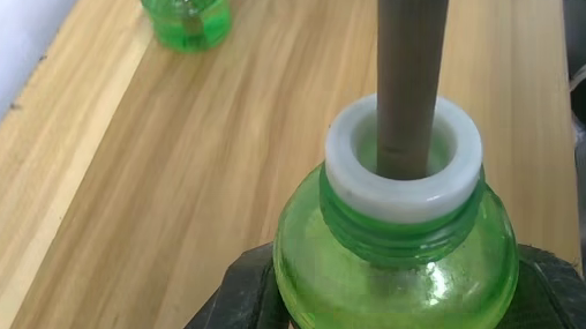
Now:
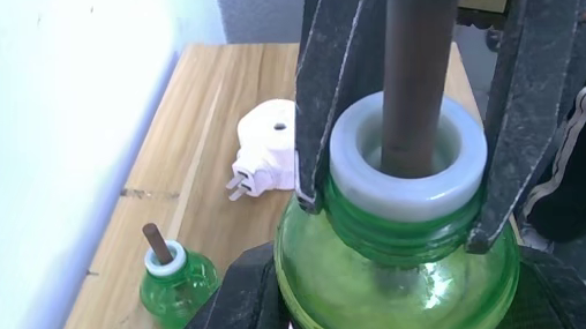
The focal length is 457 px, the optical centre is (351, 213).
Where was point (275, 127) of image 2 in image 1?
out of view
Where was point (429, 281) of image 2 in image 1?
moved
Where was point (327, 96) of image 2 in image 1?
moved
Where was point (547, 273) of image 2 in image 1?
on the gripper
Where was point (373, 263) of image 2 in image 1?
moved
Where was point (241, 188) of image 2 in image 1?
out of view
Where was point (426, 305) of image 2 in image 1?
moved
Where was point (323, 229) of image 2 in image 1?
moved
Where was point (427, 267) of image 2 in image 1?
moved
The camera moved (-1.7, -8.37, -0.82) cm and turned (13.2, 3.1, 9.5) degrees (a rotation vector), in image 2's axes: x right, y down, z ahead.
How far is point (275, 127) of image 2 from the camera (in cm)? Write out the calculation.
In image 1: out of view, so can't triangulate
Estimated depth ≈ 33.0 cm
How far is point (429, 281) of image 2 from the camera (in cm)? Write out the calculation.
In image 1: it moved, so can't triangulate
Estimated depth ≈ 6.8 cm
